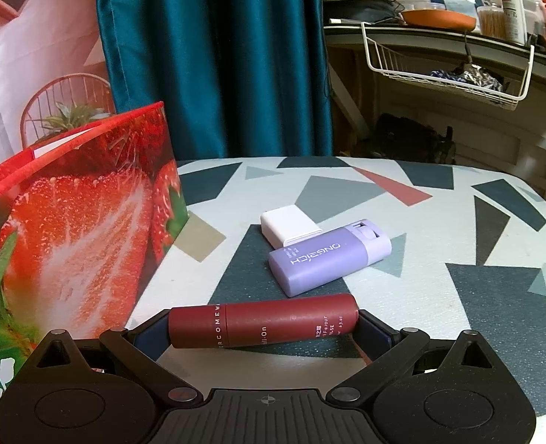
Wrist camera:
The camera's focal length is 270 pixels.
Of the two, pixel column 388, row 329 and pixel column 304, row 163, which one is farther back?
pixel column 304, row 163

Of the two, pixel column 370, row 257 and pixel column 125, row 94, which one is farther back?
pixel column 125, row 94

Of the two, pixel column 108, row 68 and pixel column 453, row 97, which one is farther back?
pixel column 453, row 97

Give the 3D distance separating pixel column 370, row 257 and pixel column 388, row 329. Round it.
10 centimetres

